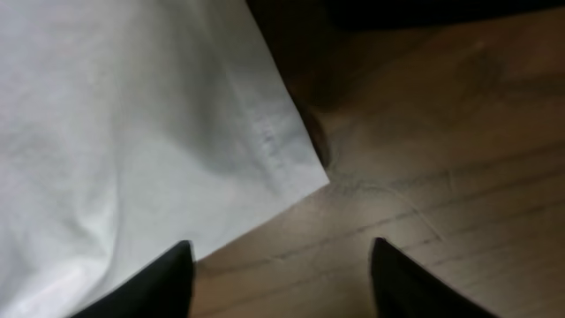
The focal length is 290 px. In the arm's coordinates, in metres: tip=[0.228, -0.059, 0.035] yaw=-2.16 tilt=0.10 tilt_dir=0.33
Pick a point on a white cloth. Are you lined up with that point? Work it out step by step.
White cloth: pixel (157, 155)
Spot straight below the gripper: (287, 198)
Gap right in the image: about -0.062 m
Gap up in the image: about 0.020 m
Image right, in the arm's axes = (cos(yaw), sin(yaw)) = (cos(-2.16), sin(-2.16)) = (-0.556, -0.831)
Image up, in the arm's axes = (-sin(yaw), cos(yaw)) = (0.831, -0.556)
Move = gap right * image right + gap up * image up = -0.062 * (-0.556, -0.831) + 0.020 * (0.831, -0.556) = (0.051, 0.040) m
Target = tip + move = (0.228, -0.059) + (0.051, 0.040) = (0.279, -0.019) m
Length of the move = sqrt(0.051^2 + 0.040^2) = 0.065 m
Lined up (within 0.02 m)? 0.065 >= 0.02, so no
